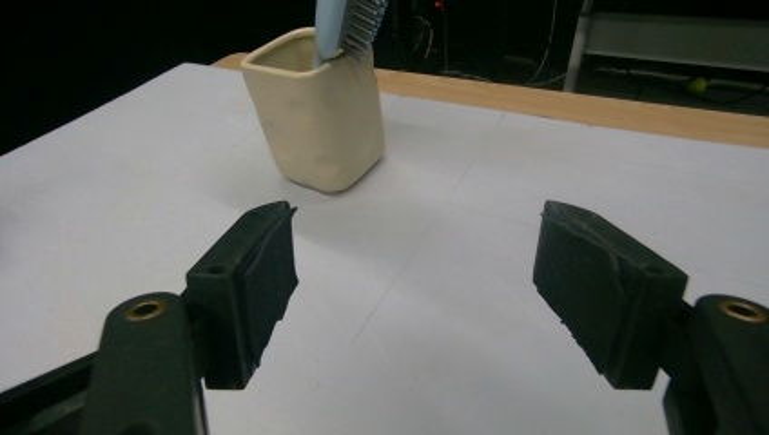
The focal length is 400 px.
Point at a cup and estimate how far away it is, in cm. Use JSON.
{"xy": [320, 109], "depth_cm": 27.4}
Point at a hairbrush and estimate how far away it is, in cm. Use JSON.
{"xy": [341, 22], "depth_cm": 23.9}
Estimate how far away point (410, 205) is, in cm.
31.2
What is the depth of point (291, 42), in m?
0.326
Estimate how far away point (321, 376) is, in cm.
21.8
